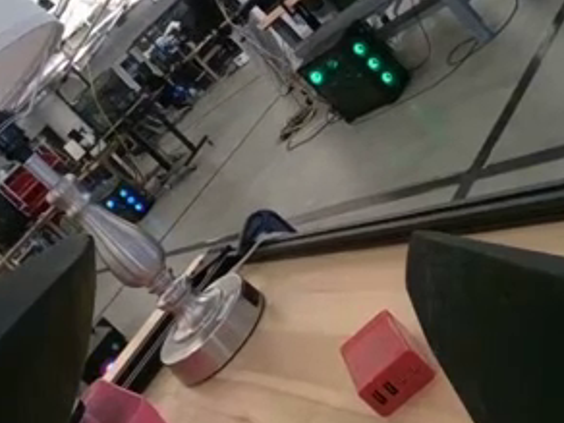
> I'd like to know the width of the red plug block.
1. 2.3 cm
2. 8.5 cm
3. 4.5 cm
4. 16.2 cm
3
> depth from camera for the red plug block
1. 39.3 cm
2. 85.4 cm
1
